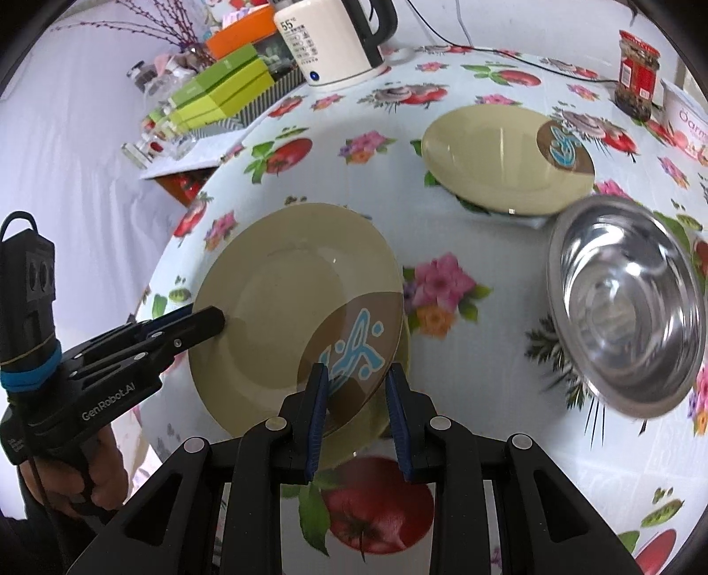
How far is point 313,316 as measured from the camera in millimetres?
149

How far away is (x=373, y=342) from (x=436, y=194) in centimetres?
13.4

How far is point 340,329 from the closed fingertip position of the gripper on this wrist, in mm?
25

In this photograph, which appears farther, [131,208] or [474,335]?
[131,208]

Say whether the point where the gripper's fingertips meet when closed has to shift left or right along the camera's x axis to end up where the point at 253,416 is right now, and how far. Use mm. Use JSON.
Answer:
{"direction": "left", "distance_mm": 59}

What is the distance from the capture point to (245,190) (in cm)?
29.1

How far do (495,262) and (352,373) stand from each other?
0.370 ft

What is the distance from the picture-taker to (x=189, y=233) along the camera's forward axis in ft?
1.01

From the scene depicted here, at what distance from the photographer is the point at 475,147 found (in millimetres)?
191

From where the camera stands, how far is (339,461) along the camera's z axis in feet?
0.44

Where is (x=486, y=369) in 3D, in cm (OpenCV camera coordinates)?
(7.4, 3.8, 13.5)

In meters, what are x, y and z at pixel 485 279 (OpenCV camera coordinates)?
(0.081, -0.013, 0.154)

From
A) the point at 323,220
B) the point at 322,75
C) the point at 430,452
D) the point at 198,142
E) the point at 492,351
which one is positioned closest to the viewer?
the point at 430,452

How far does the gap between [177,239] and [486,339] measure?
381 millimetres

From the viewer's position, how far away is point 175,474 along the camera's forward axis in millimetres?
51

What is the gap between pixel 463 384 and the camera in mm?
136

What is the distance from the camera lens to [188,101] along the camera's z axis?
0.39m

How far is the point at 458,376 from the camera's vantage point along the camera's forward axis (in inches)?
5.47

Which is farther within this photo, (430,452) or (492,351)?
(492,351)

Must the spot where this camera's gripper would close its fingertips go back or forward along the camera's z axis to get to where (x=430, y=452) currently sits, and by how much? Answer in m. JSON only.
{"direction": "back", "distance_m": 0.060}

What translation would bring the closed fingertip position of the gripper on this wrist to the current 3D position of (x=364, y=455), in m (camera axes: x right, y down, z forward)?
(0.006, 0.053, 0.010)

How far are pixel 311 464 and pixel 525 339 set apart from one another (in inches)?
5.10

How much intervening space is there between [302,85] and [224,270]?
51.9 cm

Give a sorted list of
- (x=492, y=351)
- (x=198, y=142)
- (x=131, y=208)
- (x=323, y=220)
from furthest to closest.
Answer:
(x=131, y=208), (x=198, y=142), (x=323, y=220), (x=492, y=351)

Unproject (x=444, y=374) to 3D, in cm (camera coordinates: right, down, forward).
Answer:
(5.1, 4.1, 14.2)

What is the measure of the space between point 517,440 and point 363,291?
100 mm

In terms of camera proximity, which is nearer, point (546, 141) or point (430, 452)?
point (430, 452)
